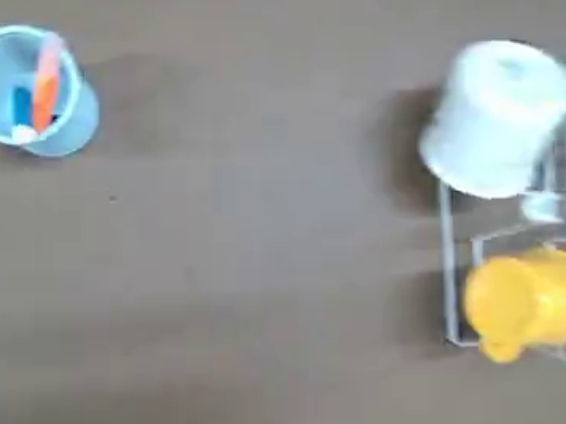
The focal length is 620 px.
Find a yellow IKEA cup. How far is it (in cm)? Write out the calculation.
Location: (533, 297)
Endpoints: (518, 256), (542, 343)
Size in pixels = √((542 - 518)² + (343 - 256)²) = 90 px
Actual size ≈ 6.6 cm
Distance = focal length · actual size / size in pixels = 620 · 6.6 / 90 = 45.5 cm
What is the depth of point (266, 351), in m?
0.576
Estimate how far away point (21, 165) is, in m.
0.555
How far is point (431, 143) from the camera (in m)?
0.496
